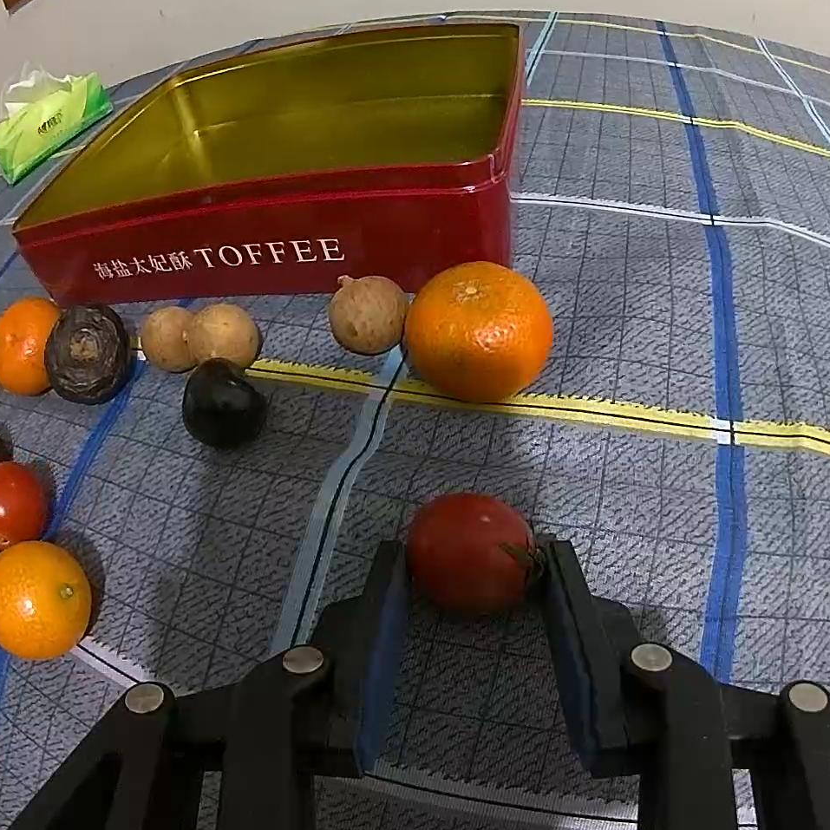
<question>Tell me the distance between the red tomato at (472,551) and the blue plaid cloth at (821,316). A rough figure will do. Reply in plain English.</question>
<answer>roughly 6 inches</answer>
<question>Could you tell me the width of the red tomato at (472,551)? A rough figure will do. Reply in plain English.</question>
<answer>It's about 1 inch across.</answer>
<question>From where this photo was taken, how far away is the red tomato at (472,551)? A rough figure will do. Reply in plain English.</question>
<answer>I'd estimate 4 inches.</answer>
